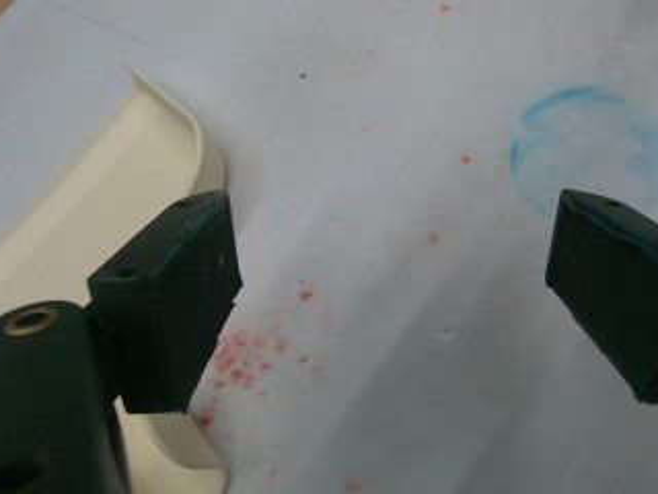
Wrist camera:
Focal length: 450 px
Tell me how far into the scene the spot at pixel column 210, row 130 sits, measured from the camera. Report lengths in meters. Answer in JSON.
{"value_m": 0.200}
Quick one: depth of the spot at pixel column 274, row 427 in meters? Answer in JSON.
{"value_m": 0.136}
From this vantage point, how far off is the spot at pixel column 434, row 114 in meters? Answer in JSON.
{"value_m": 0.156}
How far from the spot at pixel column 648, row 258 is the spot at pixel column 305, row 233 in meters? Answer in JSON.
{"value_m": 0.108}
